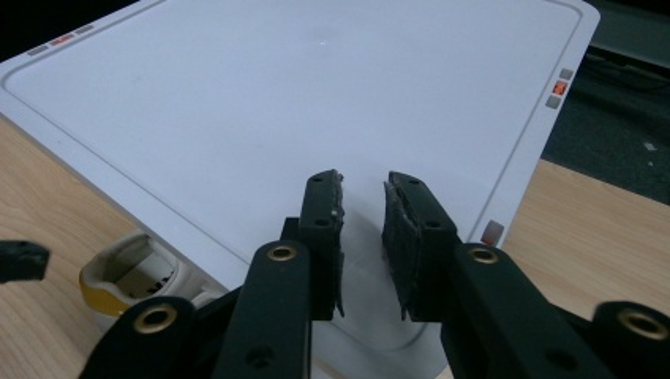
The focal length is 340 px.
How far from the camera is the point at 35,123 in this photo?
0.469ft

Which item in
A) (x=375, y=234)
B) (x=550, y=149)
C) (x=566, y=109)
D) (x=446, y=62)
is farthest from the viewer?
(x=566, y=109)

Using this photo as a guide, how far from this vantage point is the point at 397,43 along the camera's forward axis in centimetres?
18.5

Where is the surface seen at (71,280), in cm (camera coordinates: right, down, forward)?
(-21.5, 7.5, 27.9)

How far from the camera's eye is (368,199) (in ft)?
0.36

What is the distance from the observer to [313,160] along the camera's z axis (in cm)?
12.5

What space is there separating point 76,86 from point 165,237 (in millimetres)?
116

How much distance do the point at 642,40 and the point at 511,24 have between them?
4.639 ft

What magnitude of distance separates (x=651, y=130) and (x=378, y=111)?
63.55 inches

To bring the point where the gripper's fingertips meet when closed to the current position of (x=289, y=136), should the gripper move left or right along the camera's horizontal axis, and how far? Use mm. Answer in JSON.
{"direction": "left", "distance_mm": 26}

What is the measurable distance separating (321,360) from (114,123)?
12.5 centimetres

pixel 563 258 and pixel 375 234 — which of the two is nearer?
pixel 375 234

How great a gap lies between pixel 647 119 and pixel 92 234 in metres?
1.75

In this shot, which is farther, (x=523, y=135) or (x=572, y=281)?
(x=572, y=281)

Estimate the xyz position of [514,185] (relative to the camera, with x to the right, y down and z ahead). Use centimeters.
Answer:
(6.0, -0.1, 11.4)

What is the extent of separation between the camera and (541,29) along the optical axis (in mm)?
194

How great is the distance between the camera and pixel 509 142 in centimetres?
13.0

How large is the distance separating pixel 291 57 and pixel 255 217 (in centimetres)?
10.6

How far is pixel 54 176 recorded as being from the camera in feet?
1.13

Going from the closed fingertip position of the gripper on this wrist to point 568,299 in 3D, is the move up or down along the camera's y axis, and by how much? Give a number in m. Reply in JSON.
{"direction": "down", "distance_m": 0.081}

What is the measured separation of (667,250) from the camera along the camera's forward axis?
0.973ft

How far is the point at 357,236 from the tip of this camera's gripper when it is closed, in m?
0.01

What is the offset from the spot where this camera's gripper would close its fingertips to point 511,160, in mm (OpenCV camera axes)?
(53, -17, 8)

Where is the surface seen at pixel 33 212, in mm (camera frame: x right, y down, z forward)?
(-281, 22, 319)

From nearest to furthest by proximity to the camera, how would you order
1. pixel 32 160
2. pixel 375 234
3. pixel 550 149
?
pixel 375 234 < pixel 32 160 < pixel 550 149

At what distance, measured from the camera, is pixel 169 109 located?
0.15 m

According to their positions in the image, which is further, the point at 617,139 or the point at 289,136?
the point at 617,139
